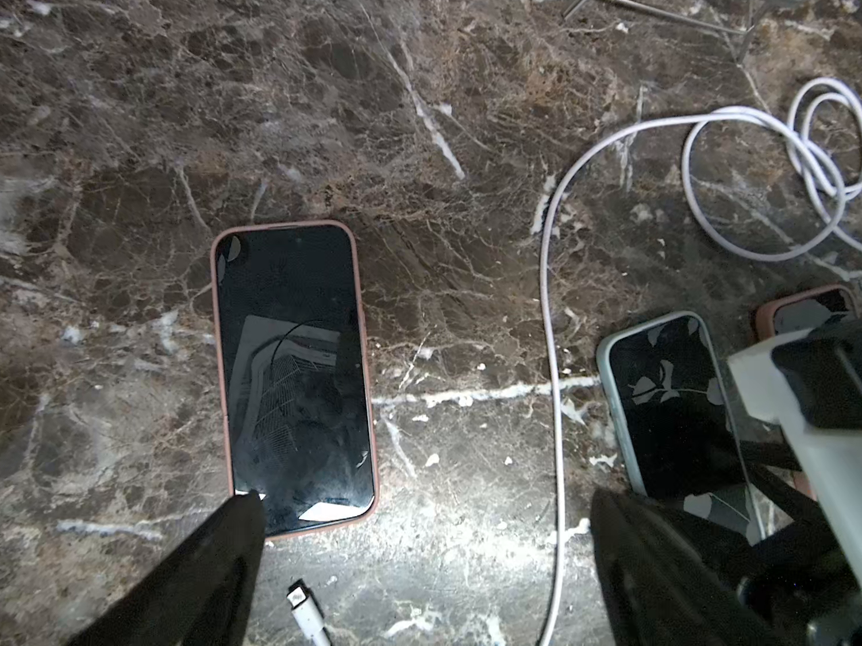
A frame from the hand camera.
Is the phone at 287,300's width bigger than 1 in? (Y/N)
Y
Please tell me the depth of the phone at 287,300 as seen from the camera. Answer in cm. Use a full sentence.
Measured from the camera, the phone at 287,300 is 20.3 cm away.
